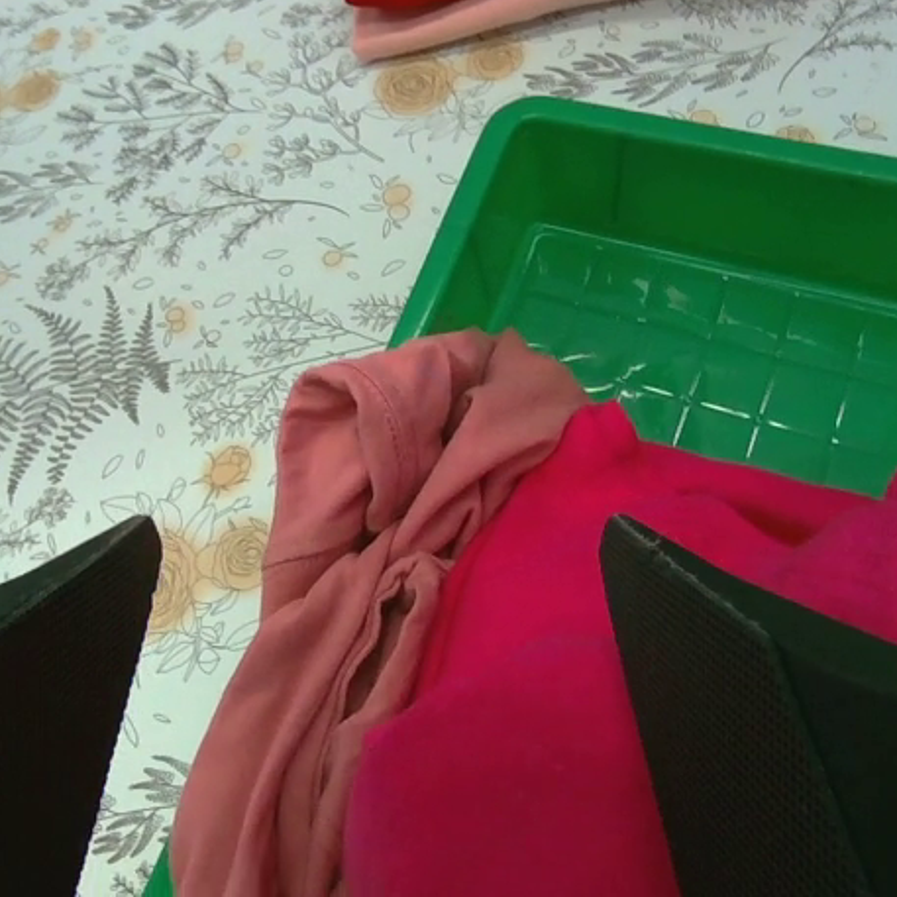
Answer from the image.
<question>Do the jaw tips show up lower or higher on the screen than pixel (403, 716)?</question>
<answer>In the frame, the jaw tips appear higher than pixel (403, 716).</answer>
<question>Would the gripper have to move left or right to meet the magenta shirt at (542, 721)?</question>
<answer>From what I can see, right.</answer>
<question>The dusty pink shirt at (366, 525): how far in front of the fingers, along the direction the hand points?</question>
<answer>0.047 m from the fingertips.</answer>
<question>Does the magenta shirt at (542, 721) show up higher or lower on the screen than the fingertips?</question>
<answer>In the camera image, the magenta shirt at (542, 721) appears lower than the fingertips.</answer>
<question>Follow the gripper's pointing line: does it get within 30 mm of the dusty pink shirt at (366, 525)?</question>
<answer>no</answer>
